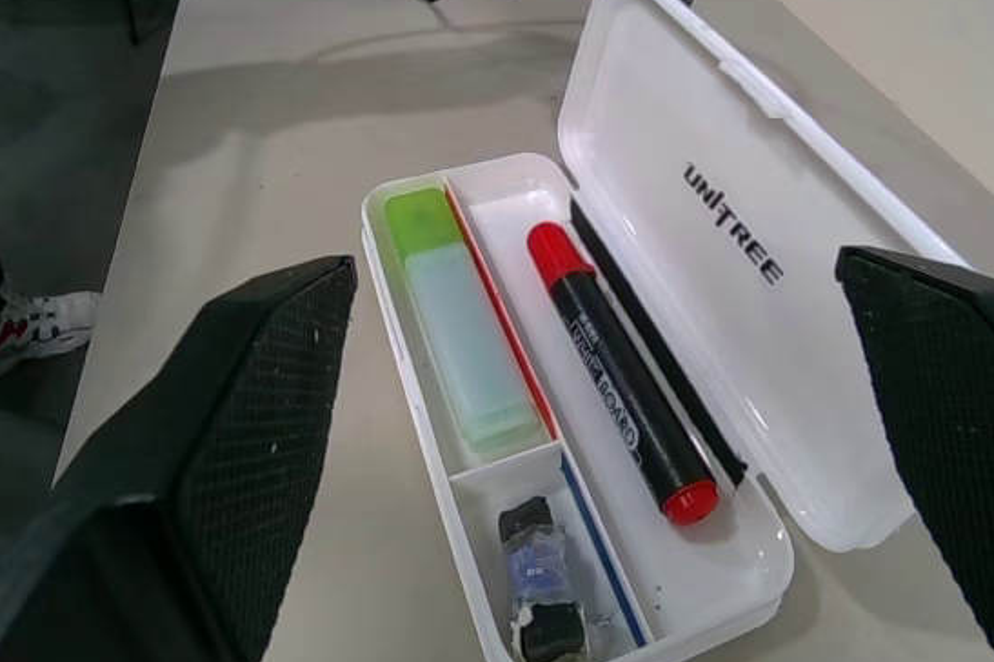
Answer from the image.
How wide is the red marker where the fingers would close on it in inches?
Just about 0.7 inches.

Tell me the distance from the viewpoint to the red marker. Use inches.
Roughly 8.4 inches from the viewpoint.

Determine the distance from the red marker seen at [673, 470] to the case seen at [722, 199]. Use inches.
About 3.4 inches.

